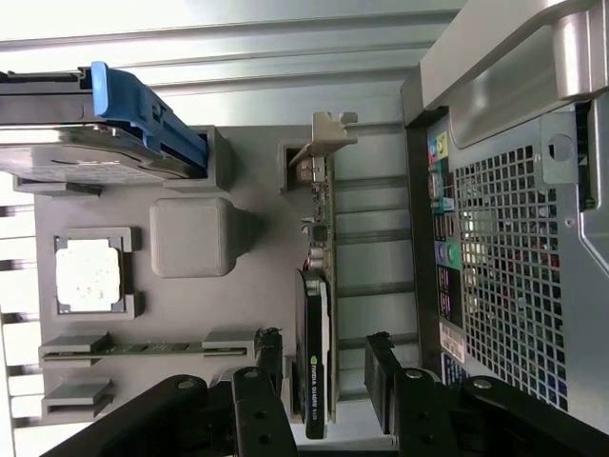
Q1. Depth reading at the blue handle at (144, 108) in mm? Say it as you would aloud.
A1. One hundred twenty-eight millimetres.

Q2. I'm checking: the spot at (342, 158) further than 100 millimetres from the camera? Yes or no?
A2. Yes.

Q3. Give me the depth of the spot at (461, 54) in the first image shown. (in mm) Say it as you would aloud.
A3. One hundred sixty-nine millimetres.

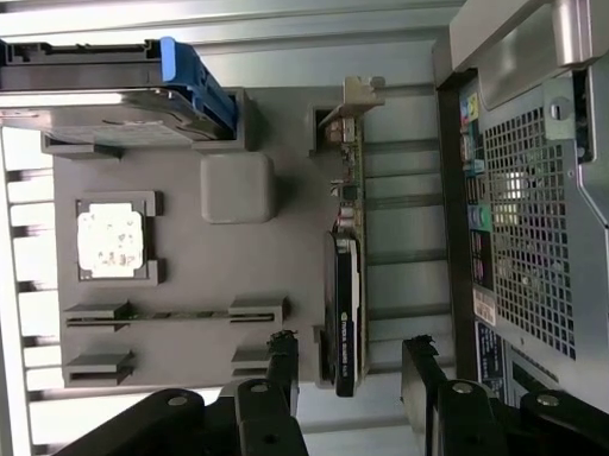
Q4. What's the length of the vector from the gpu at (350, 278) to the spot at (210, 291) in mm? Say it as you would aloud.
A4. One hundred twenty-two millimetres.

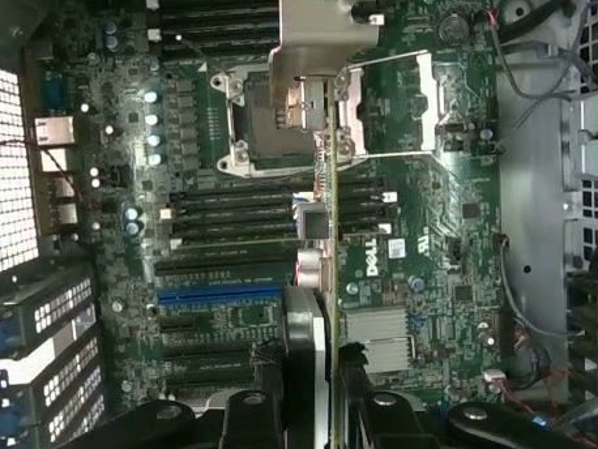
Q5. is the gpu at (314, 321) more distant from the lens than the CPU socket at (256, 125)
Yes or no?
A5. No.

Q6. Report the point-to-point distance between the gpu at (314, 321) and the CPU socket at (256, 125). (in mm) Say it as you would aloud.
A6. Two hundred twenty-four millimetres.

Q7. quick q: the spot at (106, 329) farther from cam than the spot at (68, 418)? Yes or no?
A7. Yes.

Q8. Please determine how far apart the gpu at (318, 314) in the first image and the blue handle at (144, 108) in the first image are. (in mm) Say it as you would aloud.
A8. One hundred twenty-seven millimetres.

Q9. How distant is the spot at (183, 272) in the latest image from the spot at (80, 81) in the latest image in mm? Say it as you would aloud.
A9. One hundred forty-six millimetres.

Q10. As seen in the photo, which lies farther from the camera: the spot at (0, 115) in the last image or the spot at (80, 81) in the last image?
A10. The spot at (80, 81) in the last image.

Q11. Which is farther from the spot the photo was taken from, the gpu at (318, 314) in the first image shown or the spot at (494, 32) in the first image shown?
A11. The gpu at (318, 314) in the first image shown.

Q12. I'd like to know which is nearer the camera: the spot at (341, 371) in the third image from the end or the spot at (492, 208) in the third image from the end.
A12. The spot at (492, 208) in the third image from the end.

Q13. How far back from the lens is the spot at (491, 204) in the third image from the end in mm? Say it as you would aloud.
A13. One hundred eighty-two millimetres.

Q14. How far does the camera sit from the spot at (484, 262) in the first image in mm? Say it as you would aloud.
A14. One hundred ninety-four millimetres.

